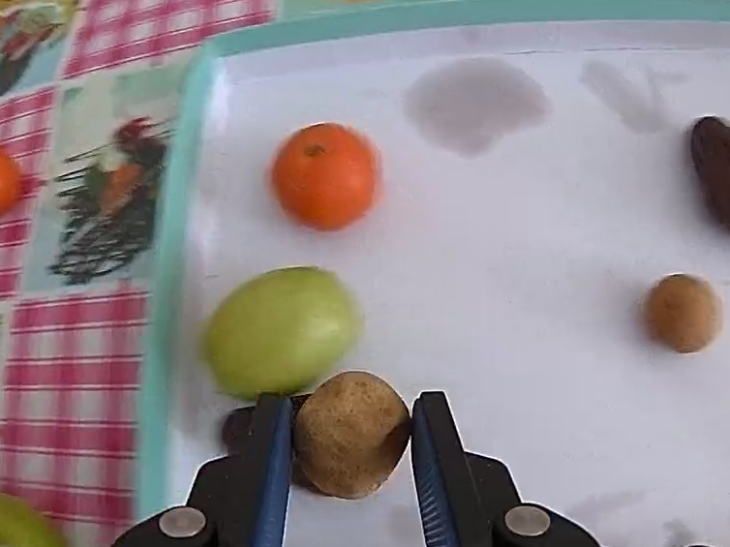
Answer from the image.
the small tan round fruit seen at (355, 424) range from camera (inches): 4.5
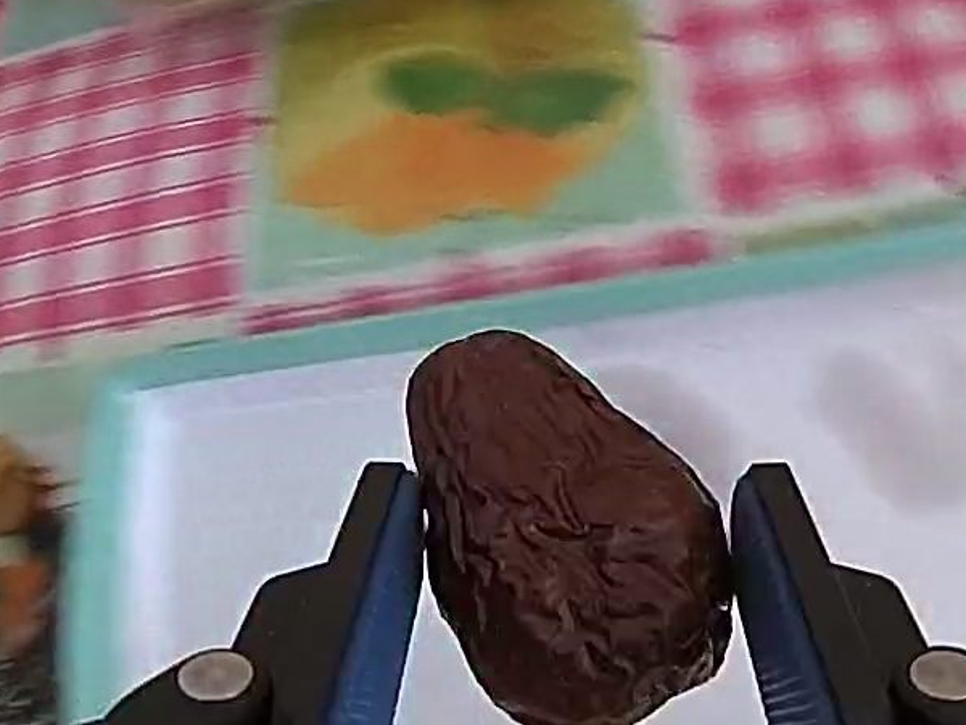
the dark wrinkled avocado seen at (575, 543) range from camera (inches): 4.1
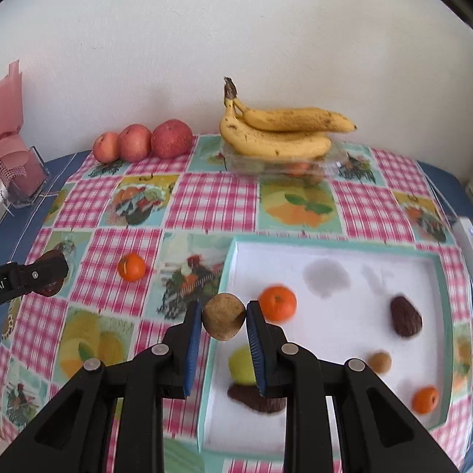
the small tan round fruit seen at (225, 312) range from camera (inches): 4.5
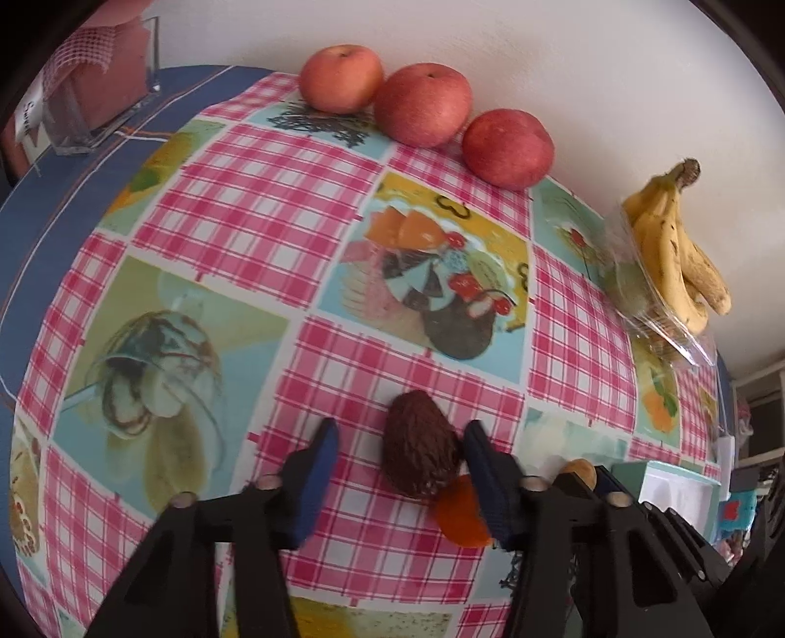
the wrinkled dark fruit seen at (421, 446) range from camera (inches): 4.1
